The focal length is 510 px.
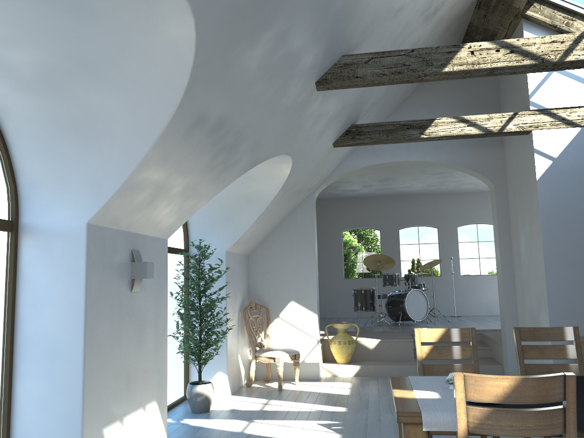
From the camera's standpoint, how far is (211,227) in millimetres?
6469

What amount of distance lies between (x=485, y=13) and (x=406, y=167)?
11.3 feet

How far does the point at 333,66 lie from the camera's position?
437cm

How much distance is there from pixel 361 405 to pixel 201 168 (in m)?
3.38

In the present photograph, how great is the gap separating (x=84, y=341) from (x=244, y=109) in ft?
6.37

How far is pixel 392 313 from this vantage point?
33.1 feet

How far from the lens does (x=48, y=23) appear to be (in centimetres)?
257

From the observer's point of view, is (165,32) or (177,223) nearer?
(165,32)

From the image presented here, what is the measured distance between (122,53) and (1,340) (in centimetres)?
198

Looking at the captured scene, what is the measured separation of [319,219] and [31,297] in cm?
972

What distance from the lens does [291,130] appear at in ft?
15.9

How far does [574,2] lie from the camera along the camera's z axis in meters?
5.87

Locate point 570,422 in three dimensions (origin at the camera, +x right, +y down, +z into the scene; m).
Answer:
(1.10, 0.80, 2.00)

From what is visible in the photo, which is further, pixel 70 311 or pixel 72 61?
pixel 70 311

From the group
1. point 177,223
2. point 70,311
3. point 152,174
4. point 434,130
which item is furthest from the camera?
point 434,130

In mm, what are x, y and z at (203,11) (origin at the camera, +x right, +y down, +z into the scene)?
(-446, -1050, 2562)

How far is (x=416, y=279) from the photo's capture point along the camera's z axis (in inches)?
406

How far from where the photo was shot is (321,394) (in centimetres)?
627

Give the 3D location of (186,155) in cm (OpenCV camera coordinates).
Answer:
(-76, -45, 363)

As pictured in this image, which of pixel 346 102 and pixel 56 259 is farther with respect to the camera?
pixel 346 102

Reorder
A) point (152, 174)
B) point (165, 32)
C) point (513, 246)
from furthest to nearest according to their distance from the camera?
point (513, 246) → point (152, 174) → point (165, 32)

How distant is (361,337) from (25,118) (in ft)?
20.5

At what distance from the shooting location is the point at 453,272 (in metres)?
12.1
